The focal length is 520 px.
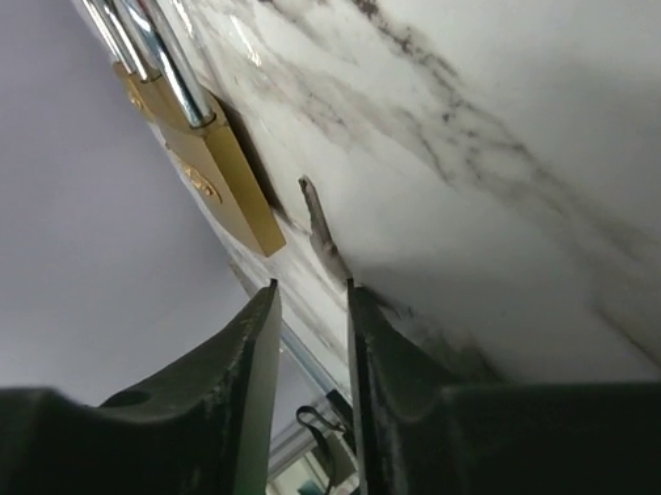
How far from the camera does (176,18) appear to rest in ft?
0.458

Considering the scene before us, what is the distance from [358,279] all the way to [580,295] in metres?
0.086

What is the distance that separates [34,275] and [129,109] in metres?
0.169

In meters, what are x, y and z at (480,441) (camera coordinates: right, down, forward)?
(0.009, 0.012, 0.032)

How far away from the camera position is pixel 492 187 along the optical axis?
63mm

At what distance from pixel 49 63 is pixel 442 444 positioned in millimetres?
429

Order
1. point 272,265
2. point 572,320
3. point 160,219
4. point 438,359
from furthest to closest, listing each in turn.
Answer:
point 160,219 > point 272,265 > point 438,359 > point 572,320

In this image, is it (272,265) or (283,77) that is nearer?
(283,77)

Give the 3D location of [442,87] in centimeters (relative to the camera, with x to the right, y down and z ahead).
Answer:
(1.3, -1.9, 5.9)

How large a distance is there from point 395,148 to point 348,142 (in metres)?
0.016

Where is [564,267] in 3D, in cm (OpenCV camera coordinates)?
(2.8, 0.2, 6.1)

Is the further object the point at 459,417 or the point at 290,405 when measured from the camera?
the point at 290,405

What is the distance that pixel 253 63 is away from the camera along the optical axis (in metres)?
0.109

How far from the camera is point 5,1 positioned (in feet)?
1.132

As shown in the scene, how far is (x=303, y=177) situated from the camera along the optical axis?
0.425 feet

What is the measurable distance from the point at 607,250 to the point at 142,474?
0.054m

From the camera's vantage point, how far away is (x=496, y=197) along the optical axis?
63mm

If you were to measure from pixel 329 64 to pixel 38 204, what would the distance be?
0.418 metres

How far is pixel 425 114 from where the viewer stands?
0.215ft

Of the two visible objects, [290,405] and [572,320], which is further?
[290,405]

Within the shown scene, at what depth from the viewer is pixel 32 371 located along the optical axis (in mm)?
493

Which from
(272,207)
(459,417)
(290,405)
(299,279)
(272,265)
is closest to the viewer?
(459,417)

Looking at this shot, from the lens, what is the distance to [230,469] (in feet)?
0.267
